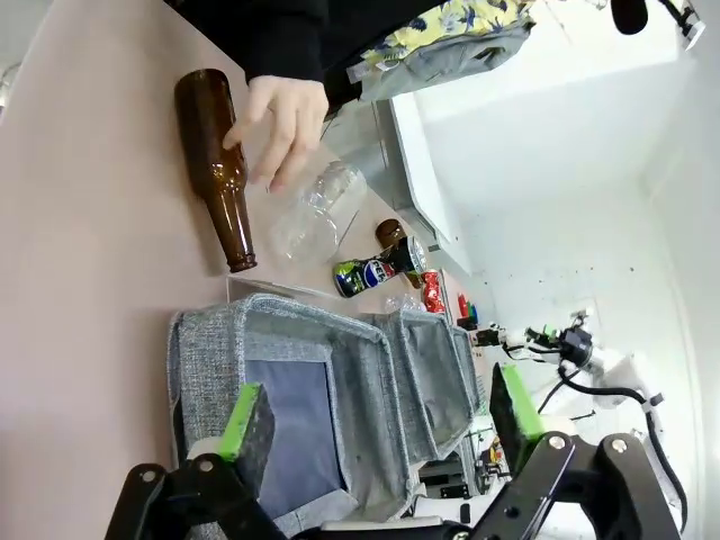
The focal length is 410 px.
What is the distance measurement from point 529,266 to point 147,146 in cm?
363.4

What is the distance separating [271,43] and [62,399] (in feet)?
1.14

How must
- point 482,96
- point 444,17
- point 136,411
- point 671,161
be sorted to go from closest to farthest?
1. point 136,411
2. point 444,17
3. point 482,96
4. point 671,161

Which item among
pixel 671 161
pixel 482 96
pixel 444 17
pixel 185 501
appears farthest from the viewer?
pixel 671 161

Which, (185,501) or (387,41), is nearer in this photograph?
(185,501)

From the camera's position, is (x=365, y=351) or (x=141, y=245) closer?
(x=141, y=245)

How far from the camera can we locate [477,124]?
7.004ft

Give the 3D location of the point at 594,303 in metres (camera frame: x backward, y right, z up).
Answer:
(-3.236, 2.096, -0.242)

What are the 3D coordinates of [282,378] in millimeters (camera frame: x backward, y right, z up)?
(-410, -80, -106)

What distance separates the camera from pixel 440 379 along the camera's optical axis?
784mm

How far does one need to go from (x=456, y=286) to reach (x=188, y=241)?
2.18m

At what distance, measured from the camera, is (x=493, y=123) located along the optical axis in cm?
214.5

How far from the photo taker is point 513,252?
3.57 metres

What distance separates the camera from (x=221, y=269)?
36.8cm

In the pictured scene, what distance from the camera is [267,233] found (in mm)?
459

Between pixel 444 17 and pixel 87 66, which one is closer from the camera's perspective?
pixel 87 66

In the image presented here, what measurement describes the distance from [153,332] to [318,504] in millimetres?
261

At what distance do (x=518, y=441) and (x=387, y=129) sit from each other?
4.968ft

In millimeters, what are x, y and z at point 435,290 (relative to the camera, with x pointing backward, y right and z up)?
(-1074, 202, -39)

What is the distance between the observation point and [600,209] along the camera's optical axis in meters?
3.27

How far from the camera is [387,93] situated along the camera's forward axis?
1212 mm

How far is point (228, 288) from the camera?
1.217 ft

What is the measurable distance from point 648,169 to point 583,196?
2.304ft
